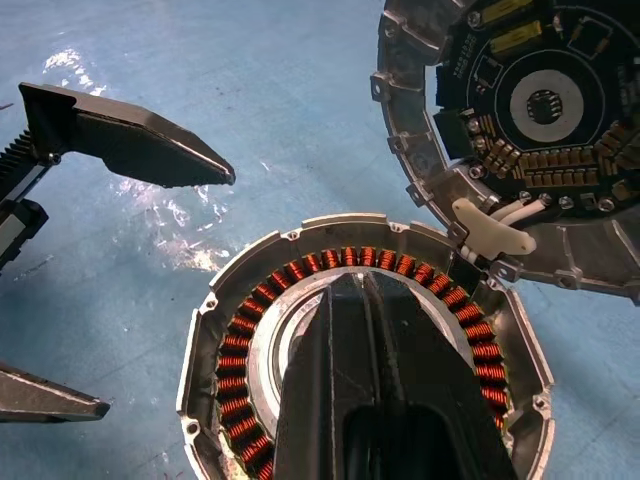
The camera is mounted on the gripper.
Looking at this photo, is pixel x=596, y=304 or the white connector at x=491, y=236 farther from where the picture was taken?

pixel x=596, y=304

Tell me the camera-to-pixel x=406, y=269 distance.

0.13 metres

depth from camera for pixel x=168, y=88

0.28 metres

